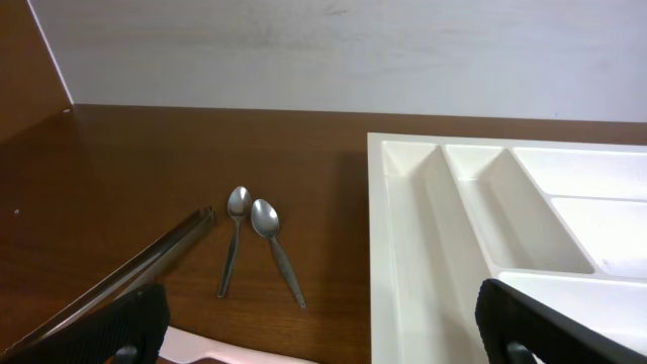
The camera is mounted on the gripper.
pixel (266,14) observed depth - 0.549 metres
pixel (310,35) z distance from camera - 0.560 metres
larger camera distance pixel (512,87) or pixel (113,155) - pixel (512,87)
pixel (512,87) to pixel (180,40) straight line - 0.594 metres
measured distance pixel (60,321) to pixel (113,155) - 0.294 metres
